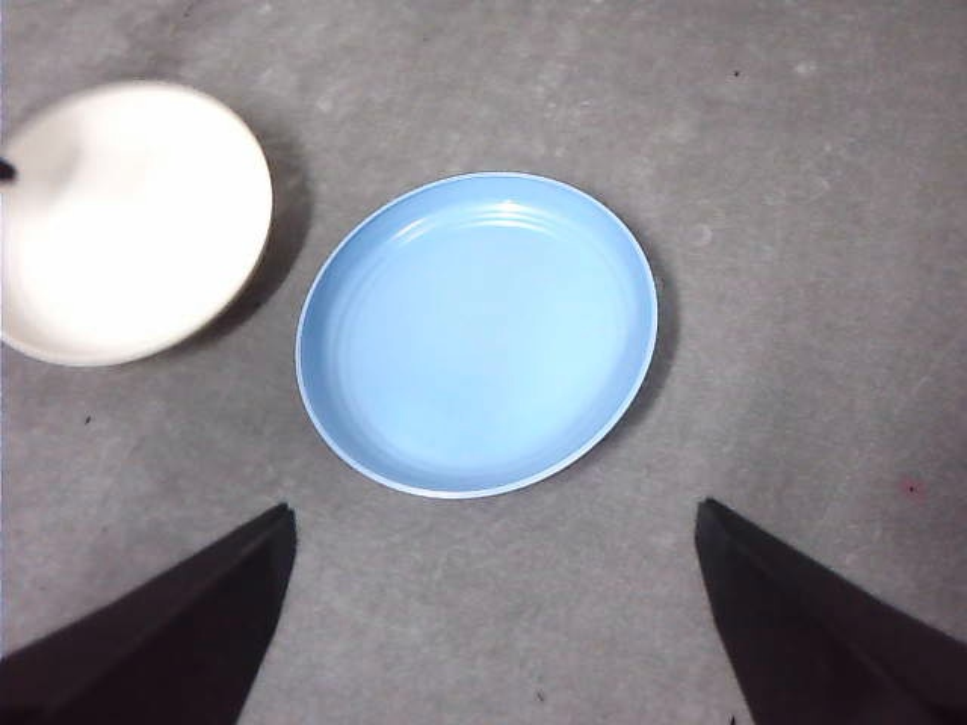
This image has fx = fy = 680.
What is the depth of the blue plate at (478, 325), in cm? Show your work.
Real size ≈ 19.6 cm
Edge pixels: (311, 417), (641, 253)
Size in the image = √((641 - 311)² + (417 - 253)²) = 369 px
Distance from the camera = focal length × real size / size in the image = 680 × 19.6 / 369 = 36.1 cm
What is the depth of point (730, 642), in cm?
10.8
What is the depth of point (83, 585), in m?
0.372
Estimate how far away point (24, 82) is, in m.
0.595
